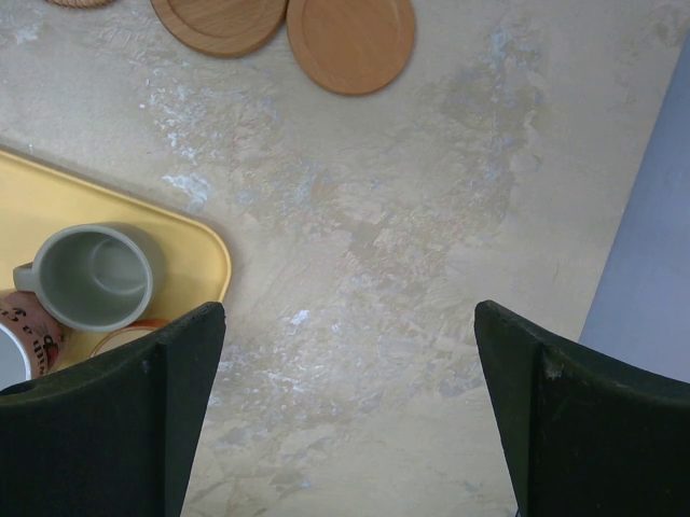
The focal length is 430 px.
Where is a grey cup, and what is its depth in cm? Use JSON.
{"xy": [94, 275], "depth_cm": 29.0}
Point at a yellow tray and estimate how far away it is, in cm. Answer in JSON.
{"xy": [44, 199], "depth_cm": 28.4}
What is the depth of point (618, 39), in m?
0.33
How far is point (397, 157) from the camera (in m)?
0.32
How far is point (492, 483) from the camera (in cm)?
39.3
